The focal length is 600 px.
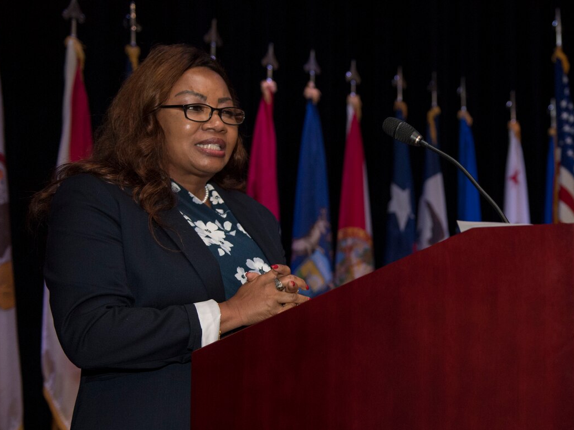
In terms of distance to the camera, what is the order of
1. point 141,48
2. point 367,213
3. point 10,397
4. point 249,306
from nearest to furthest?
point 249,306
point 10,397
point 141,48
point 367,213

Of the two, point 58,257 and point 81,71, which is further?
point 81,71

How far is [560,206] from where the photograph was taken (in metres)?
4.36

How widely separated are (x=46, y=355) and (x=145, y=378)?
164cm

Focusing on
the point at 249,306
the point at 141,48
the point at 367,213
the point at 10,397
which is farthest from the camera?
the point at 367,213

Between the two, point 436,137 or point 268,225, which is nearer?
point 268,225

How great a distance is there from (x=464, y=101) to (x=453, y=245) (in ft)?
13.1

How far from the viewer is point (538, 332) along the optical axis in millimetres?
790

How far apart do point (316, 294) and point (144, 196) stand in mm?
2359

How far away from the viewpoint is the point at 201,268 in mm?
1447

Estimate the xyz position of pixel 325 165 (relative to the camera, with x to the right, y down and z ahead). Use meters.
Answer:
(0.25, -0.32, 3.83)

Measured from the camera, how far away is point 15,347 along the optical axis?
105 inches

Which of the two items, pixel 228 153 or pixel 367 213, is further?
pixel 367 213

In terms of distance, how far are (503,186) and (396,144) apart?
120 centimetres

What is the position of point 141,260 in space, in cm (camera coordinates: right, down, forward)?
(-34, 11, 140)

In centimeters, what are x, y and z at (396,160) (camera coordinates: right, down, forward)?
(76, -38, 416)

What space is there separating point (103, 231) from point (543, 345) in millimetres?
980

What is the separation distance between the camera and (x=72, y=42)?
118 inches

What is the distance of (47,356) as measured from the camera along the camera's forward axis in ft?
9.00

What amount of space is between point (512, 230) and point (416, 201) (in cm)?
377

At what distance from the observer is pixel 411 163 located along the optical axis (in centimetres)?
450

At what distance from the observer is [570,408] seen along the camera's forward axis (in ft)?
2.52

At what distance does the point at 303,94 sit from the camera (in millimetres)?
4004
